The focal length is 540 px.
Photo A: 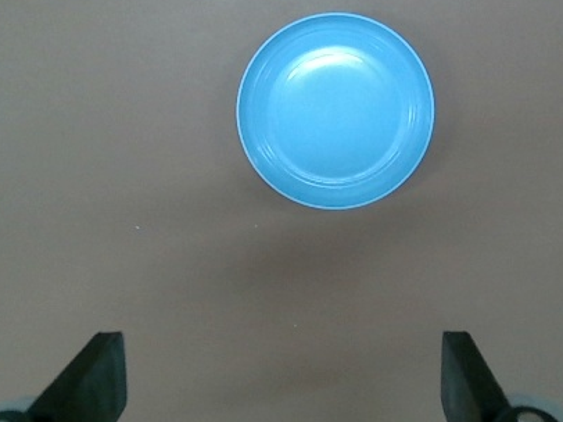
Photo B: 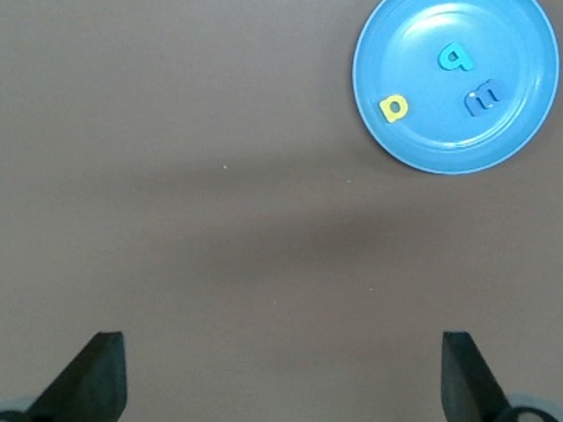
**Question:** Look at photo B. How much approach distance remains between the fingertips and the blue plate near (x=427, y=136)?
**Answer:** 14.9 inches

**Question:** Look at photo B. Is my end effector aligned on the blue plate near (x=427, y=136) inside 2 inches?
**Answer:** no

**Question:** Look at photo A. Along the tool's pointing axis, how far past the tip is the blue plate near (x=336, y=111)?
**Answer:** 15.7 inches

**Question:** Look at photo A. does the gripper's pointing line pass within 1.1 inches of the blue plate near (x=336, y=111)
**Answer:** no

